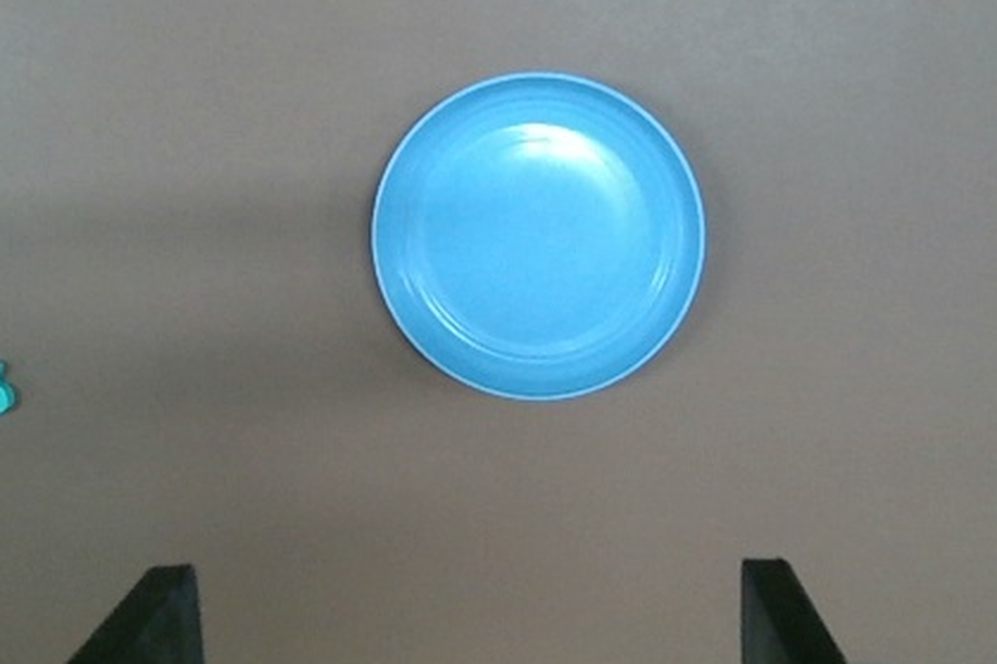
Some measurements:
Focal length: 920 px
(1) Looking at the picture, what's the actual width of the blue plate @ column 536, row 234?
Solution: roughly 7.8 inches
